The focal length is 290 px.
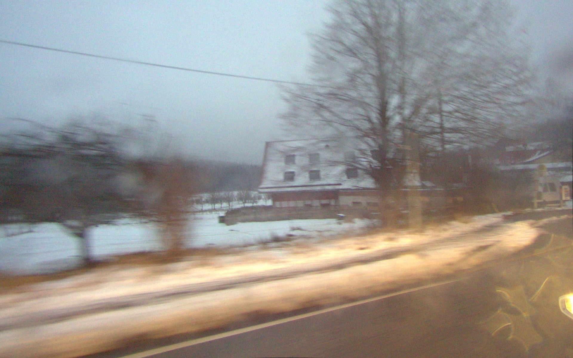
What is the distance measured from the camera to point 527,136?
11.2 meters

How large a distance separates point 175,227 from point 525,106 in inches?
552

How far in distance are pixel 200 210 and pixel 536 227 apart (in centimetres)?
1304

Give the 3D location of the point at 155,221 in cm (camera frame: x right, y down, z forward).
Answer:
(-294, 86, 650)

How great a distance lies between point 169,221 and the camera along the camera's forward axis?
6508 mm

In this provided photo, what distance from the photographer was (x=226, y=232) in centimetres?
2292

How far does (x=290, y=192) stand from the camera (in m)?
39.3

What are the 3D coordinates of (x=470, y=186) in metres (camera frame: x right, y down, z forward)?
(10.22, 0.32, 16.51)

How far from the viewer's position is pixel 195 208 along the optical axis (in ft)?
22.7

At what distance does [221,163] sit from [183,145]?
1060 millimetres

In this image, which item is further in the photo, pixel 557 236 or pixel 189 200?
pixel 557 236

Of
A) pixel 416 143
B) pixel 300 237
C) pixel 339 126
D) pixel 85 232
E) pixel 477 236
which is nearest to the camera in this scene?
pixel 416 143

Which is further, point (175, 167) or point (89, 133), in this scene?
point (89, 133)

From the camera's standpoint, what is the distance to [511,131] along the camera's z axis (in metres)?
9.22

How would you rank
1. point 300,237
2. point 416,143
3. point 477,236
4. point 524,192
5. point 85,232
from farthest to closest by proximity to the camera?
1. point 524,192
2. point 300,237
3. point 85,232
4. point 477,236
5. point 416,143

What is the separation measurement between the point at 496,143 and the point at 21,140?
1520 centimetres

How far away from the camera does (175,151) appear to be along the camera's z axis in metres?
6.50

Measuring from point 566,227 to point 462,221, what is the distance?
14.2ft

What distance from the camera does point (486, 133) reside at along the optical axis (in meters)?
10.6

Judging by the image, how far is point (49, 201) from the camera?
6604mm

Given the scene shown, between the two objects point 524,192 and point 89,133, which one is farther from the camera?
point 524,192

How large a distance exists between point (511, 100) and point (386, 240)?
6016 millimetres

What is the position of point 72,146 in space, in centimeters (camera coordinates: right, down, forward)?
(-891, -137, 1214)
